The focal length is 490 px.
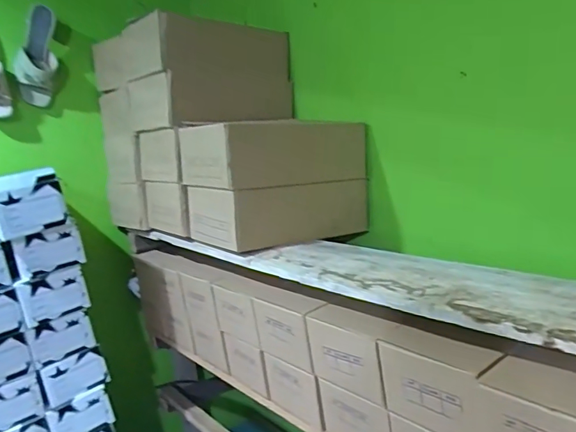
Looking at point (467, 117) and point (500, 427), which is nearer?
point (500, 427)

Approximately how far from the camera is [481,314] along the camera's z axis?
520 millimetres

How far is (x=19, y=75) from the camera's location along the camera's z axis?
1.114m

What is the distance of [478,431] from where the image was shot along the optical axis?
51.6cm

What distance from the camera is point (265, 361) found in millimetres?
853

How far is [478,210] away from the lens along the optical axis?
86.3 cm

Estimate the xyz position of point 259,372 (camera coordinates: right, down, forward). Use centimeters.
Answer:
(-5.2, 28.4, 88.1)

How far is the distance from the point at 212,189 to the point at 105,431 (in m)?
0.617

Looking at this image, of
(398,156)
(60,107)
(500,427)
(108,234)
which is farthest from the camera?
(108,234)

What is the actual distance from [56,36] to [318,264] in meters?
0.877

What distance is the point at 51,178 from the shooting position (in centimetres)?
93.1

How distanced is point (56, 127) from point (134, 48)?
0.326m

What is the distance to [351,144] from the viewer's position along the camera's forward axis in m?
1.001

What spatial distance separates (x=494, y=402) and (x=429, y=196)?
50.1 cm

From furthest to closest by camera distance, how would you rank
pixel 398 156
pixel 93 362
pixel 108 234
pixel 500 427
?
1. pixel 108 234
2. pixel 93 362
3. pixel 398 156
4. pixel 500 427

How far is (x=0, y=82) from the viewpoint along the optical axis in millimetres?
1095

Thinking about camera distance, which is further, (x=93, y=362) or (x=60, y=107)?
(x=60, y=107)

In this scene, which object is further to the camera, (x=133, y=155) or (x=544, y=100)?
(x=133, y=155)

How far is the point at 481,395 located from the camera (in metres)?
0.497

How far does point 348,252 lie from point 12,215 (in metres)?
0.609

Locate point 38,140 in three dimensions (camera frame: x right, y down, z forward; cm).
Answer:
(-60.0, -18.1, 117.3)

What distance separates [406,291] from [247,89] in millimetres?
665

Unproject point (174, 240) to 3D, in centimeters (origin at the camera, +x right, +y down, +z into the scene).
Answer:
(-26.0, 5.6, 111.6)
